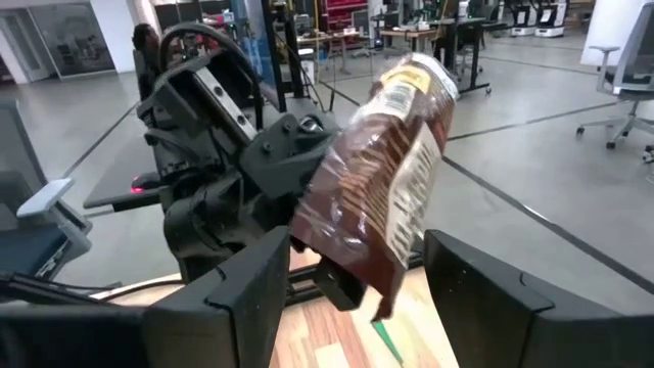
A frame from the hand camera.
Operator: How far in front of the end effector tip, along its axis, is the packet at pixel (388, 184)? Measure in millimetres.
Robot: 20 mm.
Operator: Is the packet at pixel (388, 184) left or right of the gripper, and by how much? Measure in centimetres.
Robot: Right 1.2 cm.
